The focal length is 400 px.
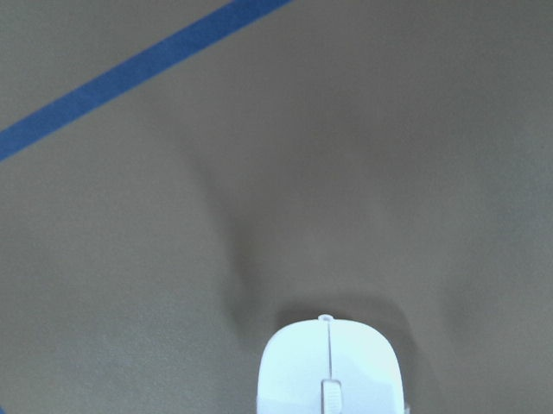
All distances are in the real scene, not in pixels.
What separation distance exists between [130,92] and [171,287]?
0.272 ft

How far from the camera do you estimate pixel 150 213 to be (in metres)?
0.169

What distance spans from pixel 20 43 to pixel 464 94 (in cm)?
17.6

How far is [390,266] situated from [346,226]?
2.6 centimetres

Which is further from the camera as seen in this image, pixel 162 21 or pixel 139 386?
pixel 139 386

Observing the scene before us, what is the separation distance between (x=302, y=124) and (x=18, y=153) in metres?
0.118

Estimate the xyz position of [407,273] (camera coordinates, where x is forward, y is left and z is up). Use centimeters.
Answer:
(17.1, -5.6, -2.8)

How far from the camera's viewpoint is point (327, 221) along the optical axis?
16.8 centimetres

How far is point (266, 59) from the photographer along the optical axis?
0.513ft

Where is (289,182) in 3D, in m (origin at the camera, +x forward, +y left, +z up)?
(0.165, -0.005, 0.011)

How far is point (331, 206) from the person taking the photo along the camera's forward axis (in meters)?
0.167

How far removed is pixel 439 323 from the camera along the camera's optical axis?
0.570ft

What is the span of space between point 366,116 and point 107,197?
112mm

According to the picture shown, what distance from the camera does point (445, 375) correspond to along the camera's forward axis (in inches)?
6.94

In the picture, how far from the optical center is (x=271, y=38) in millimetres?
155

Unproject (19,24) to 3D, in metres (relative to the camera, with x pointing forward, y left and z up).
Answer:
(0.155, 0.100, 0.072)

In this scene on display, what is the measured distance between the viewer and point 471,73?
156 millimetres

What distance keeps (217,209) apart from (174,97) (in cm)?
4.8

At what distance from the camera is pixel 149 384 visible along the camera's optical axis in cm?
17.7
